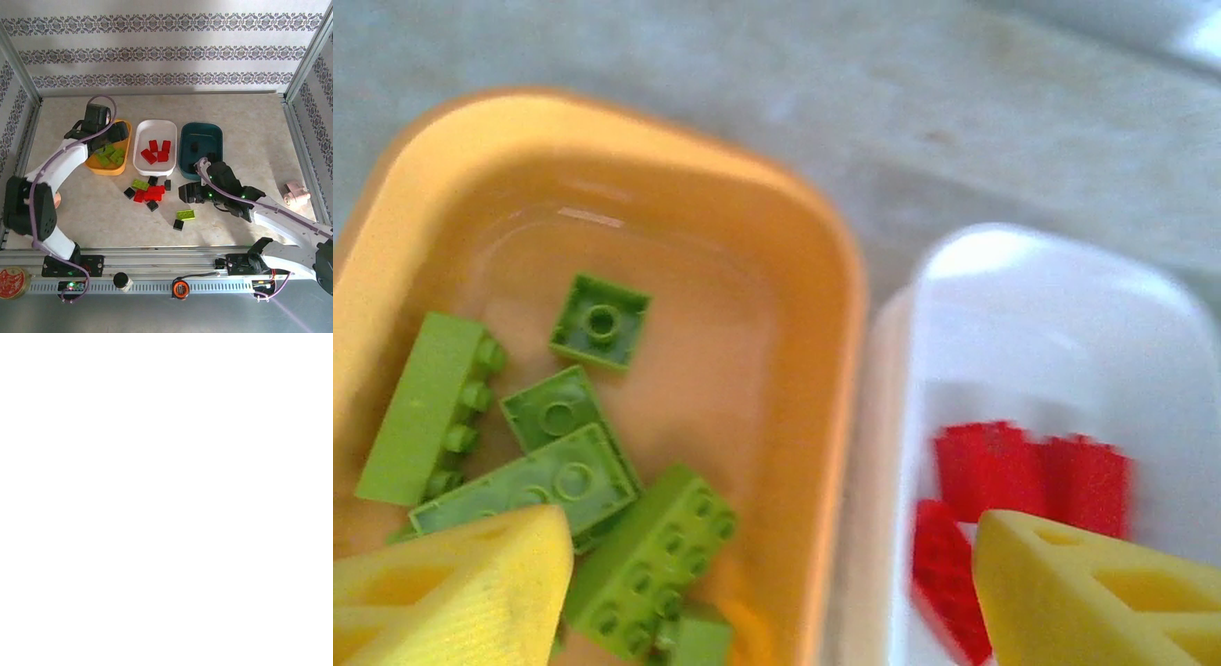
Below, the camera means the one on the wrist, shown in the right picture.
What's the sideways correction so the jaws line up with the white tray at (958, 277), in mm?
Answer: right by 87 millimeters
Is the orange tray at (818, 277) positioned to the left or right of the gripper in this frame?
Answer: right
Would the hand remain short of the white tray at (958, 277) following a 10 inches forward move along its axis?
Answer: no
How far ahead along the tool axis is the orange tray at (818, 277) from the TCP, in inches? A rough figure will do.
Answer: around 5 inches
